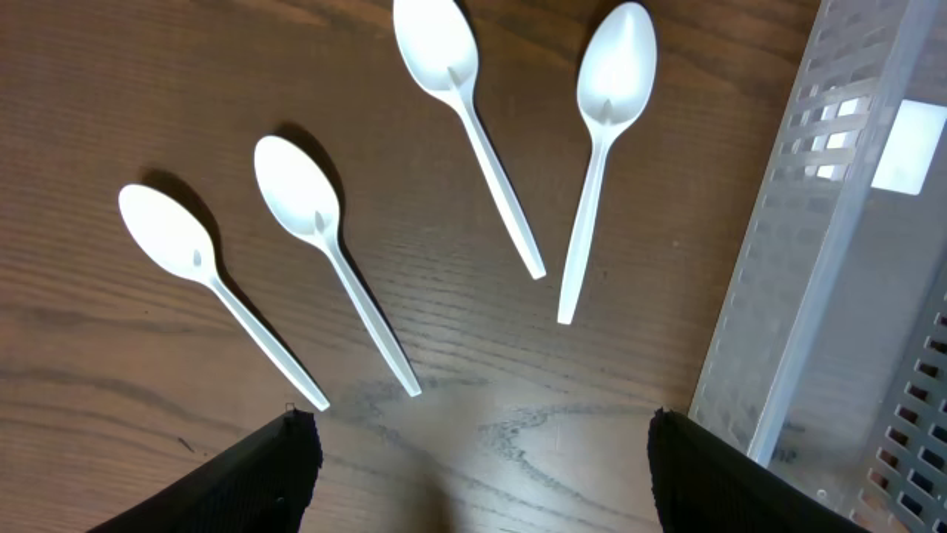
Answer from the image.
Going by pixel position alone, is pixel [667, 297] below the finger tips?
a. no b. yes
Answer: a
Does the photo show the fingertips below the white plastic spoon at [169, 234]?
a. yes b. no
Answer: a
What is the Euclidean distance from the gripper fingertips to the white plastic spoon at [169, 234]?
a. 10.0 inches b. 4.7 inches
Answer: a
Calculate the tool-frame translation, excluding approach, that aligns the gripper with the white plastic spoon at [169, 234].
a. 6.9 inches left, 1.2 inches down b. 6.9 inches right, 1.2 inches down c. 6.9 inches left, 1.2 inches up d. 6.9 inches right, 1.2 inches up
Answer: a
